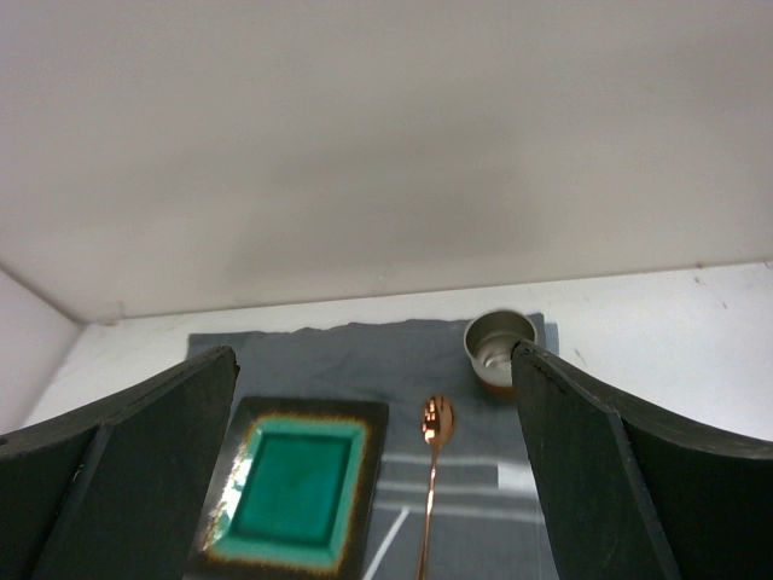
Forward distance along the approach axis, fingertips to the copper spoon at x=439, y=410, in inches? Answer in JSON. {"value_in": 6}
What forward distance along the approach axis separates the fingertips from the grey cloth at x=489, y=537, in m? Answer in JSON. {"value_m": 0.03}
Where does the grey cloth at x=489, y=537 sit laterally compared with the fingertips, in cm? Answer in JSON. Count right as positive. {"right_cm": 10}
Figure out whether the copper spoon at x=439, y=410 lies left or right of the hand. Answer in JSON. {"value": "right"}
